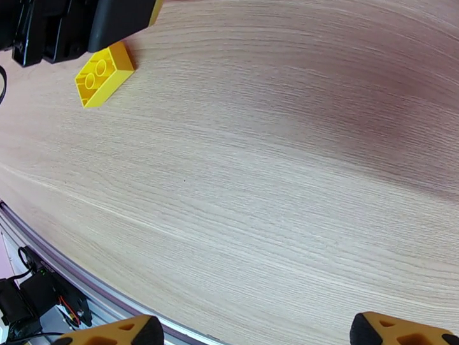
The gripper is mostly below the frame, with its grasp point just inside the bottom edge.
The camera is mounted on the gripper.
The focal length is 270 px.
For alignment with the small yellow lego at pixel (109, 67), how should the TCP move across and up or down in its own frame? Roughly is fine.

Left by 4 in and up by 4 in

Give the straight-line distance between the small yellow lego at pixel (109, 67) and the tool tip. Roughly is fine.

About 7 in

